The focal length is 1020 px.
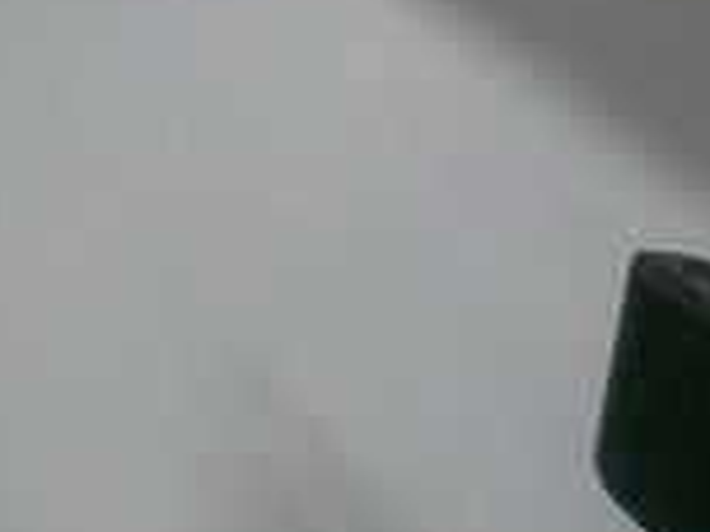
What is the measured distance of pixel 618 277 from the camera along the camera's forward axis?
20.4cm

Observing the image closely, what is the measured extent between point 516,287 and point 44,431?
94mm

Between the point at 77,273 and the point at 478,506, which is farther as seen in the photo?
the point at 77,273

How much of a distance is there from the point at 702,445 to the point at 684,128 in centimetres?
14.7

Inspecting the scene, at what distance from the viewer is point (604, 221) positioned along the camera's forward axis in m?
0.214

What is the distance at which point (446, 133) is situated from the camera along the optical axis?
0.235 meters

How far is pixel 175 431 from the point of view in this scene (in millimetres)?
185

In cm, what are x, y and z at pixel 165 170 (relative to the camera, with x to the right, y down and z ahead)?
(-4.4, -2.2, 23.3)

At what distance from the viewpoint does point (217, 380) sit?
192 mm

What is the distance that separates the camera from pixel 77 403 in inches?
7.48

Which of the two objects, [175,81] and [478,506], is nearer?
[478,506]

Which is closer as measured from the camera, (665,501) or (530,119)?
(665,501)

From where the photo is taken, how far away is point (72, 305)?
8.15 inches

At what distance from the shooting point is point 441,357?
0.194 m

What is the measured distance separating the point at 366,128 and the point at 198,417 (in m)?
0.084

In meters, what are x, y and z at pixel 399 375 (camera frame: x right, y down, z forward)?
(0.007, 0.020, 0.191)
